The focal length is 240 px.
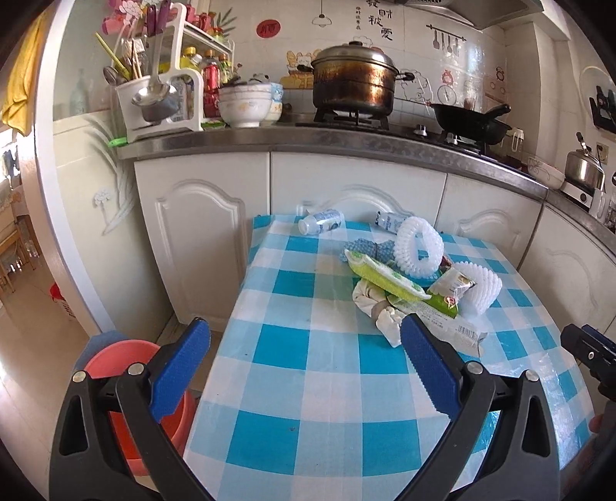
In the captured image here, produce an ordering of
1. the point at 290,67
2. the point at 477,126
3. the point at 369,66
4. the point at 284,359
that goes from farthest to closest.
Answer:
1. the point at 290,67
2. the point at 477,126
3. the point at 369,66
4. the point at 284,359

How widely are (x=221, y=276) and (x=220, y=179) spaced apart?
29.5 cm

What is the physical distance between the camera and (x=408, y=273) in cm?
32.2

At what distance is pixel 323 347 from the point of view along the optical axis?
0.25m

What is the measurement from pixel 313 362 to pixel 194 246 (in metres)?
0.53

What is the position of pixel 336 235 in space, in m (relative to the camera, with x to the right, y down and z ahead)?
(0.065, -0.033, 0.475)

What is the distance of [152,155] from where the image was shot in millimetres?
486

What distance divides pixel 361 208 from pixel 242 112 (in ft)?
1.14

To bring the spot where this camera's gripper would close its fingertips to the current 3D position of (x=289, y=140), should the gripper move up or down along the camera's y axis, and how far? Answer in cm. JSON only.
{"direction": "up", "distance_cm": 26.0}

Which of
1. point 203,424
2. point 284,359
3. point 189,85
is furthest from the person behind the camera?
point 189,85

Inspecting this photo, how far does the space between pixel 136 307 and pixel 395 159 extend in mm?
916

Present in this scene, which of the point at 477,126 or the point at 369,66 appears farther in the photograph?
the point at 477,126

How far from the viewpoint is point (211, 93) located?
49.9cm

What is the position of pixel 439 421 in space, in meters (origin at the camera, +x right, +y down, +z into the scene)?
(0.135, 0.170, 0.161)

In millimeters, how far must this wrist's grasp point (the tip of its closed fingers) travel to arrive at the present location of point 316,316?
163

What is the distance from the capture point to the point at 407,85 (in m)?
0.75

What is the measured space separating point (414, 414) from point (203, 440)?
19.8 centimetres

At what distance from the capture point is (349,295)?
322 mm

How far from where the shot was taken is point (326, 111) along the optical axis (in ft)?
2.09

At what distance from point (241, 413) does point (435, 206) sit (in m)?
0.56

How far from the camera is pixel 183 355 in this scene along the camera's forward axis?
0.08 meters

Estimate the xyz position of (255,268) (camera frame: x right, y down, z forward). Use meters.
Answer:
(-0.076, 0.027, 0.362)

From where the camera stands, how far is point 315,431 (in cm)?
16.3

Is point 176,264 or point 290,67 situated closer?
point 176,264

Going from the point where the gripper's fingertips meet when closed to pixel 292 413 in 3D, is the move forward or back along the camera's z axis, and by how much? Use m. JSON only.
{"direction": "forward", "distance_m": 0.047}

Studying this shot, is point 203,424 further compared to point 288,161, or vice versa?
point 288,161

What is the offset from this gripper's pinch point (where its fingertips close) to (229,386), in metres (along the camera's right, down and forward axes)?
(-0.073, 0.097, 0.064)
